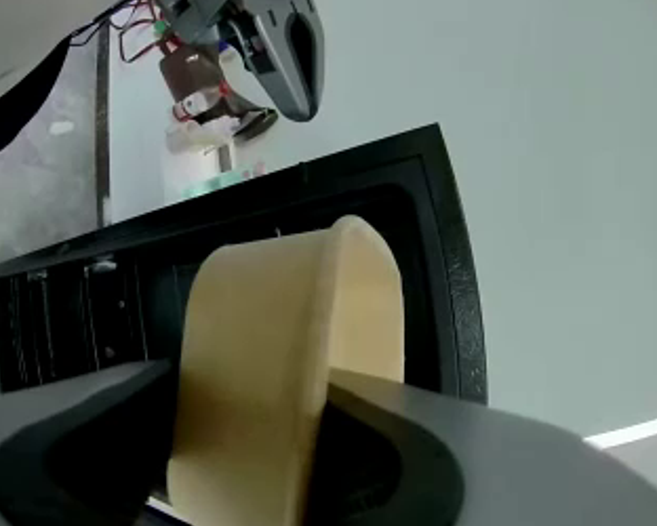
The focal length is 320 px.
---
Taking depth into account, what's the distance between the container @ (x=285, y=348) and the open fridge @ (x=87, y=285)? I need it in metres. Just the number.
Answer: 0.535
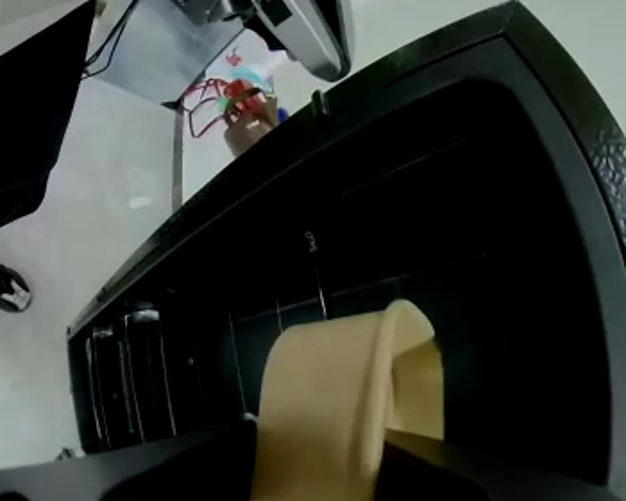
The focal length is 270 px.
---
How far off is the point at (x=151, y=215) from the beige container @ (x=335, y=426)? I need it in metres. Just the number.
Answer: 1.154
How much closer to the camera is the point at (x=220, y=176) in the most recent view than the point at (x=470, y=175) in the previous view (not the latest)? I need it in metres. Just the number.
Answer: 0.601
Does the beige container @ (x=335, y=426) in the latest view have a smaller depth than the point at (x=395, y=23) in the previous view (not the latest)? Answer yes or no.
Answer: Yes
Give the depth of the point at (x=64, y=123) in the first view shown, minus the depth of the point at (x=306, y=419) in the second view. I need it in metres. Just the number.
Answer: 0.707
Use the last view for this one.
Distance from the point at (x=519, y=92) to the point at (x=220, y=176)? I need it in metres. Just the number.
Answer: 0.182
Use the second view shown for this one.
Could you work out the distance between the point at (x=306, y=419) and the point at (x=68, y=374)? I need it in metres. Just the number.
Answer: 0.931
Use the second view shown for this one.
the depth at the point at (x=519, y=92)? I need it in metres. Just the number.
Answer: 0.095
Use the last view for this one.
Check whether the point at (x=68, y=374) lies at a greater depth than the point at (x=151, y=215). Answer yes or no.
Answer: No
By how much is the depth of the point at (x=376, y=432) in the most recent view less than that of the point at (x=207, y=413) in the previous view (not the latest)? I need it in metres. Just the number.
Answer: 0.024
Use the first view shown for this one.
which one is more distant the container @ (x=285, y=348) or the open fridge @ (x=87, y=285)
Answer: open fridge
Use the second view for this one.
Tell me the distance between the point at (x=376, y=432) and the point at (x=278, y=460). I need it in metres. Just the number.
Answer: 0.039
